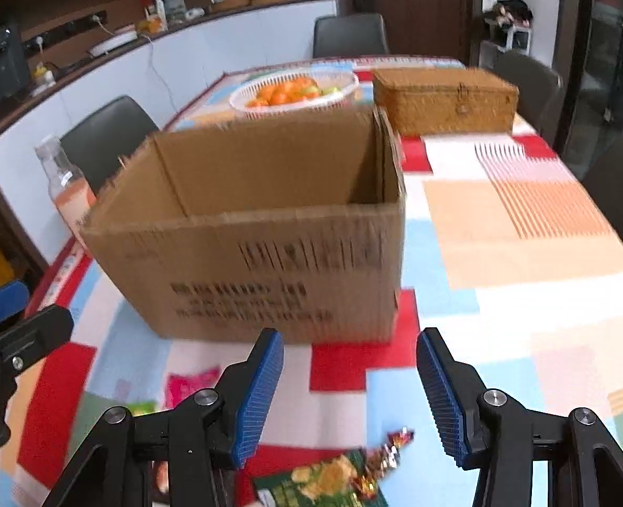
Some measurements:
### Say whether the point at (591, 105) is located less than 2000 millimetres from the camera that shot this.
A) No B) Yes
B) Yes

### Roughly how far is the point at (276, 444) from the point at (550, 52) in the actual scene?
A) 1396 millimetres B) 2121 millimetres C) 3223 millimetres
B) 2121 millimetres

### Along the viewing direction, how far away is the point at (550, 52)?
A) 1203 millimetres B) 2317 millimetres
A) 1203 millimetres

